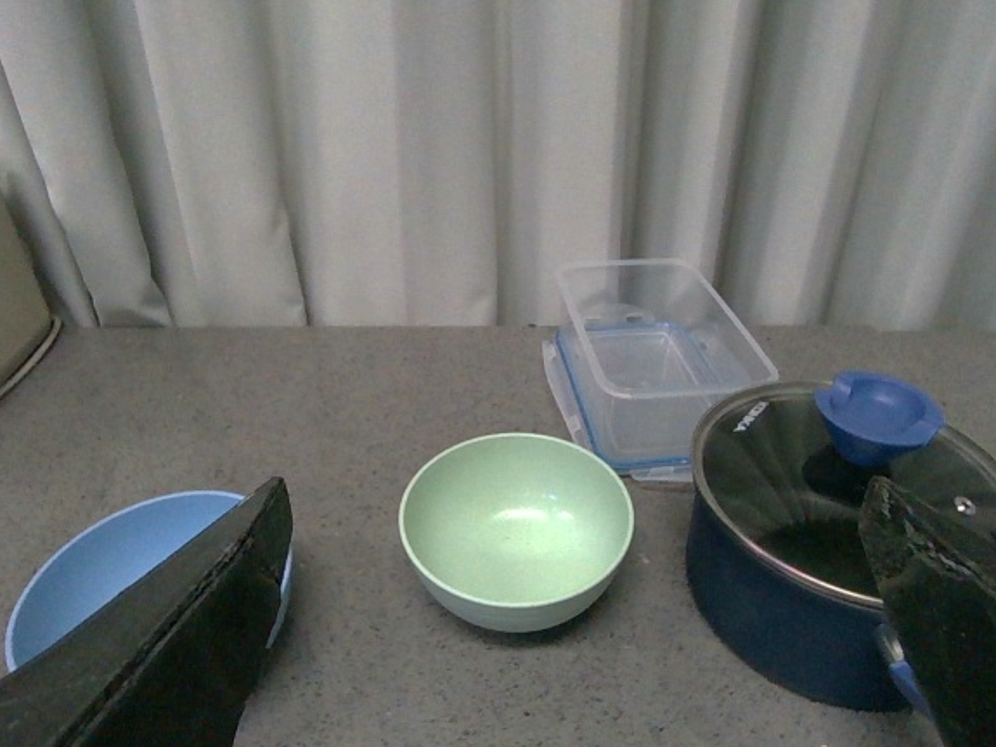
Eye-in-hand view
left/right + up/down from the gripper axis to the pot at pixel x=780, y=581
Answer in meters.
Go 0.120m right and 0.190m down.

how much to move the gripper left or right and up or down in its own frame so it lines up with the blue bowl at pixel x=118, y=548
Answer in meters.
It's 0.230m left and 0.229m down.

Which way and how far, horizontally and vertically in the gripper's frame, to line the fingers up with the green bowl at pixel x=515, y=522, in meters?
It's 0.003m left and 0.256m down.

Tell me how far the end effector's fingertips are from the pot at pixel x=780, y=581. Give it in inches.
Close to 10.6in.

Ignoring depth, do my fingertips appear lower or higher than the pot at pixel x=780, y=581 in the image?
In the image, the fingertips appear higher than the pot at pixel x=780, y=581.

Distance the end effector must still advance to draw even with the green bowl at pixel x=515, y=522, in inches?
About 9.9in along the axis.

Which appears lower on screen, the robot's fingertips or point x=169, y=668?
Point x=169, y=668 is lower in the shot.

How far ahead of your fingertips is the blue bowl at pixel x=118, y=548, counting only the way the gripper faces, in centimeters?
It's 20.2cm.

